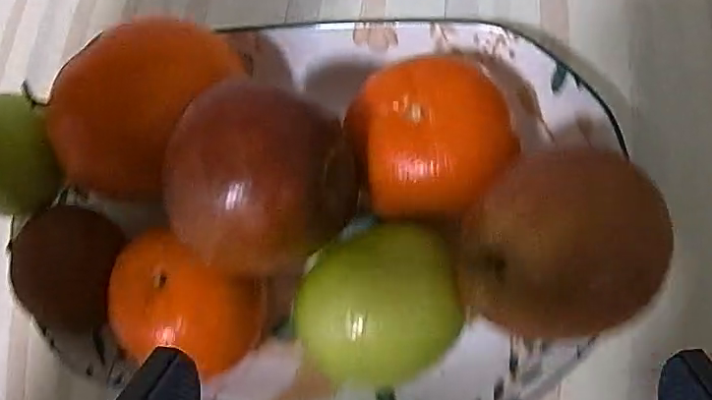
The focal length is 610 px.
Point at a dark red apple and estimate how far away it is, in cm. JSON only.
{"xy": [259, 169], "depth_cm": 16.8}
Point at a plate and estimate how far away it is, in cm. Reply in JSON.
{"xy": [488, 372], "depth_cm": 21.3}
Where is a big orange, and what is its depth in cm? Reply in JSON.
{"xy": [116, 102], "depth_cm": 19.3}
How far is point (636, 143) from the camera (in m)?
0.245
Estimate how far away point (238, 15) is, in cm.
28.3
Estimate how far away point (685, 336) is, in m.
0.223
